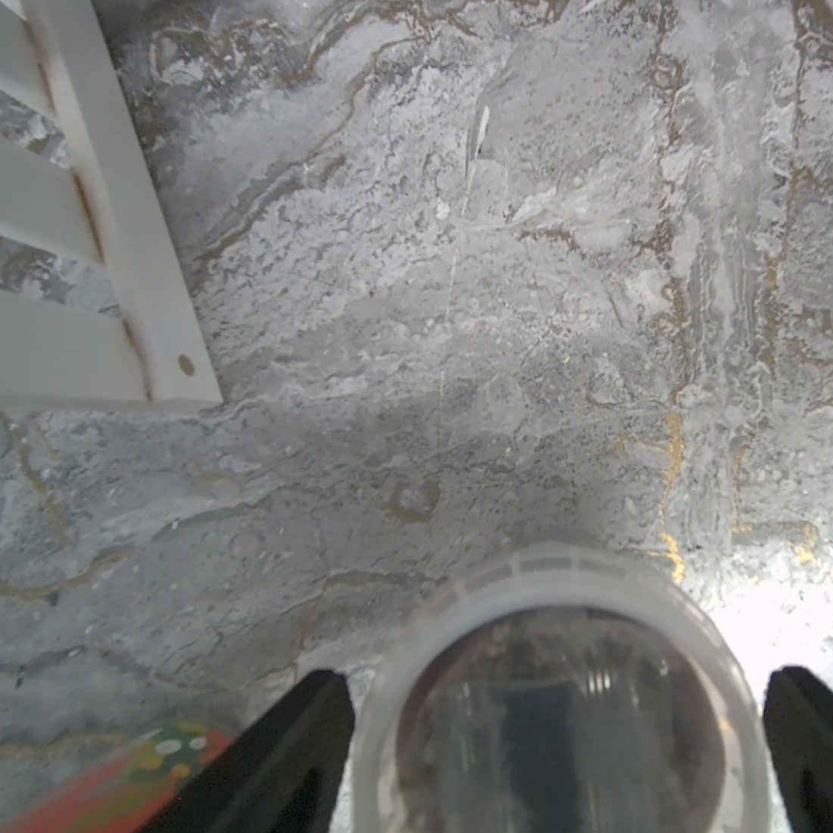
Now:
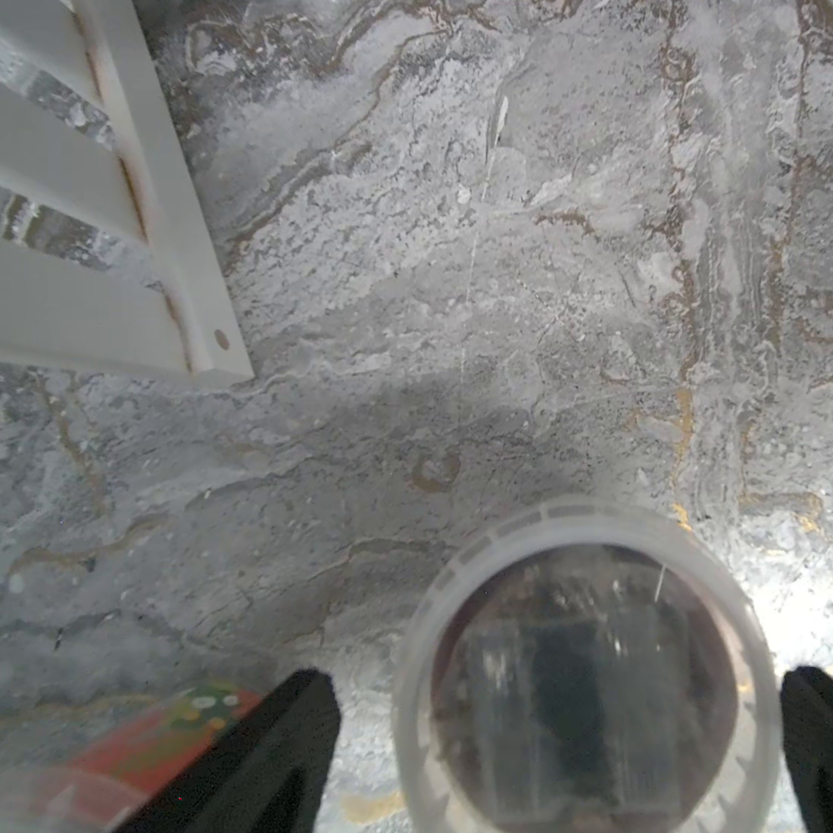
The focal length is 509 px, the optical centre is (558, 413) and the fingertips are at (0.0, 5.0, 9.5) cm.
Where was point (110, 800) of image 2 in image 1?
out of view
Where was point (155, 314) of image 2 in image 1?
[113, 342]
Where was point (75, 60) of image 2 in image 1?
[27, 74]
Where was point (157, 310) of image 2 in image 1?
[115, 337]
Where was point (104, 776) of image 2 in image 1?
out of view
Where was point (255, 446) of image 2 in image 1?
[225, 474]
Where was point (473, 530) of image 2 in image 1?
[448, 570]
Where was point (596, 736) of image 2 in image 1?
[571, 807]
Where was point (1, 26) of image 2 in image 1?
out of view
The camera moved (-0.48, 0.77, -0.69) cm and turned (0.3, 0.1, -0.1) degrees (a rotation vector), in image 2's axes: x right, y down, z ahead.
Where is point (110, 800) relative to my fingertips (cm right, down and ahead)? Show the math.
Match in image 1: out of view, so can't triangulate
Depth by eye ~ 9.4 cm
Right of the camera ~ -8.3 cm
Down from the camera ~ 6.8 cm
Offset = (right, down, depth) - fingertips = (-8.3, 6.8, 9.4) - (0.0, 5.0, 9.5) = (-8.3, 1.8, -0.1) cm
If I closed now, would that point be between the fingertips? no
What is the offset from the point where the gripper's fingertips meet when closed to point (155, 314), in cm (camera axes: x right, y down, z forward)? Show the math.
Match in image 1: (113, 342)
Lens distortion: small
Corrected for the turn = (113, 342) rotated by (-0.3, -0.1, 0.1) degrees = (112, 344)
Parallax in x = 112 - 155 = -43 px
Pixels from centre = 112 - 558 = -446 px
Depth = (focal length * move right - pixels from centre * move ahead) / parallax = (509 * (-0.48) - (-446) * (-0.69)) / (-43) = (-244.32 - 307.74) / (-43) = -552.06 / (-43) = 12.8 cm
Right of the camera ~ -10.1 cm
Down from the camera ~ -2.3 cm
Offset = (right, down, depth) - fingertips = (-10.1, -2.3, 12.8) - (0.0, 5.0, 9.5) = (-10.1, -7.3, 3.3) cm
If I closed now, would that point be between the fingertips? no
